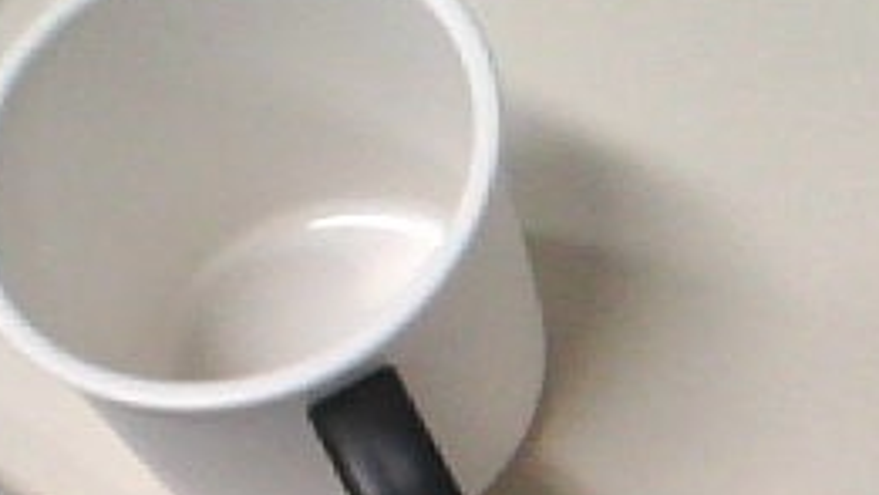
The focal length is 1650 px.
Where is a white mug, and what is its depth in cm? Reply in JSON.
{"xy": [237, 217], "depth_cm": 35.2}
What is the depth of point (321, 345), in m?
0.353
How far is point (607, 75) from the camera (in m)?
0.371
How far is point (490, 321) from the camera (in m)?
0.282
